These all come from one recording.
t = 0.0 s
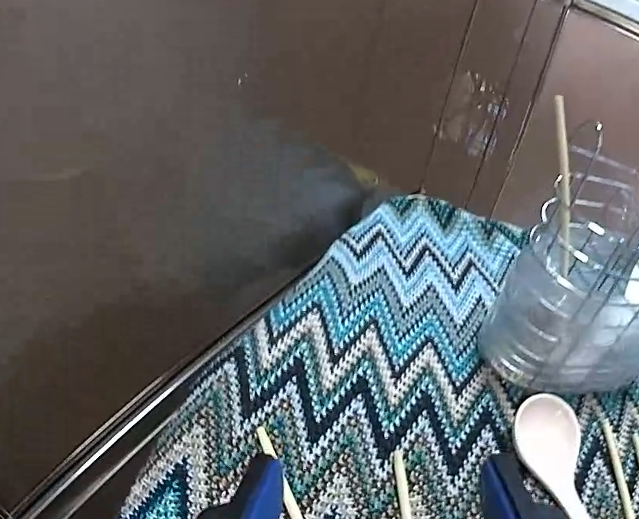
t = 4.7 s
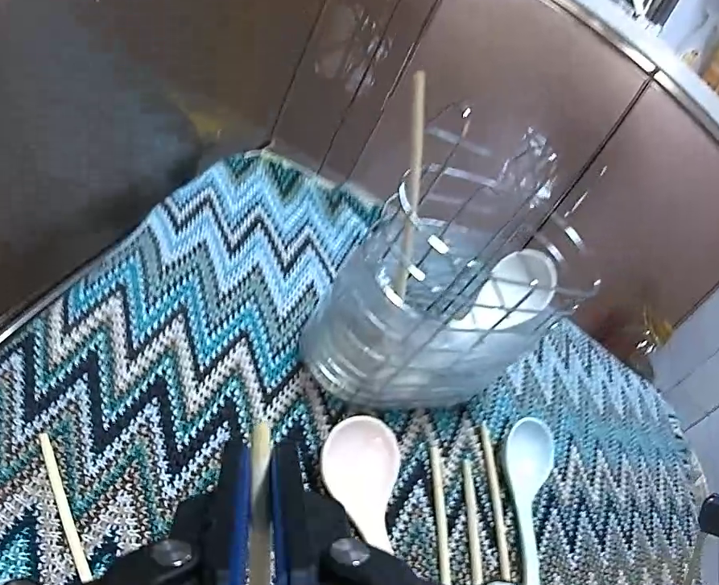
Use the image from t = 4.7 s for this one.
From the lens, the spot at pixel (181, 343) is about 27.2 centimetres away.
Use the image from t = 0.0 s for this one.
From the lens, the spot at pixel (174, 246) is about 26.6 centimetres away.
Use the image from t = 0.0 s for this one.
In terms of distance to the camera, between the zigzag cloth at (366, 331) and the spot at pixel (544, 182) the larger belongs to the spot at pixel (544, 182).
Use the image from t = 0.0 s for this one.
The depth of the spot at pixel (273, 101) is 27.9 centimetres.
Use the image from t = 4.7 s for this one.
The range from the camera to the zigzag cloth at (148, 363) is 25.5 centimetres.
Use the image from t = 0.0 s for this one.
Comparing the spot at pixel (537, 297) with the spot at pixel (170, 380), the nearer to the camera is the spot at pixel (537, 297).
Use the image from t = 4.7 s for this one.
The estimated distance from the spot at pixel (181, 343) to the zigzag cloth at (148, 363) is 2.5 centimetres.
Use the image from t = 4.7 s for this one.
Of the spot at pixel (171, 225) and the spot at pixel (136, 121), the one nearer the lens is the spot at pixel (136, 121).
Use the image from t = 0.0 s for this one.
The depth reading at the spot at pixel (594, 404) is 28.6 centimetres.
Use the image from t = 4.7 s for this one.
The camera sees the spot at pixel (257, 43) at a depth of 36.7 centimetres.
